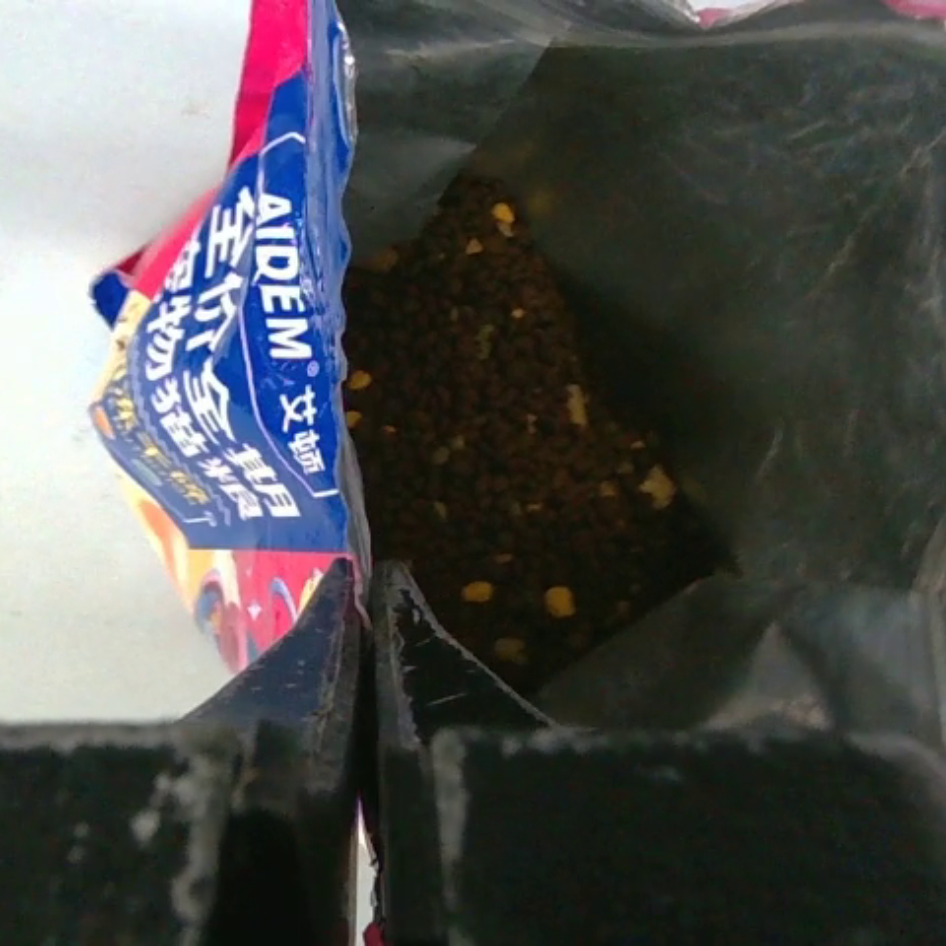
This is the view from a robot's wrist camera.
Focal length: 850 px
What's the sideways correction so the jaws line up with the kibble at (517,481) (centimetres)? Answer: 5.7 centimeters to the right
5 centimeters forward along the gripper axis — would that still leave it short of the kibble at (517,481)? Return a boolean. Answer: true
